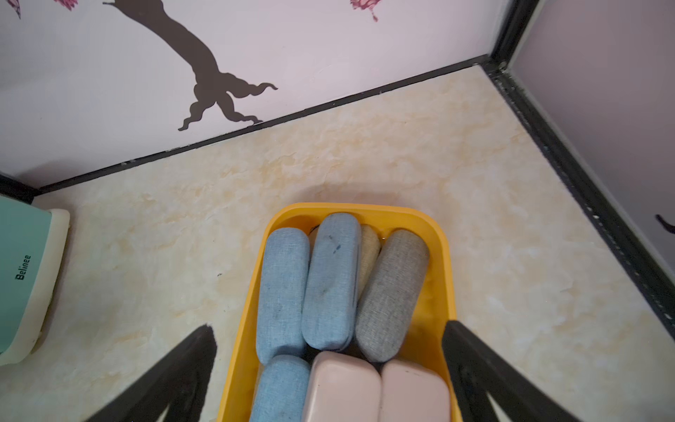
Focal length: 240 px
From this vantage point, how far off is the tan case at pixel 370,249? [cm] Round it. 34cm
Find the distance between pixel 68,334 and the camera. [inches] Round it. 17in
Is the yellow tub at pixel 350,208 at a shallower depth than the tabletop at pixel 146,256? yes
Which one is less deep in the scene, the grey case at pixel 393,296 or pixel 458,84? the grey case at pixel 393,296
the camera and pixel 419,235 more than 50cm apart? no
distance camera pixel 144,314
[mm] 412mm
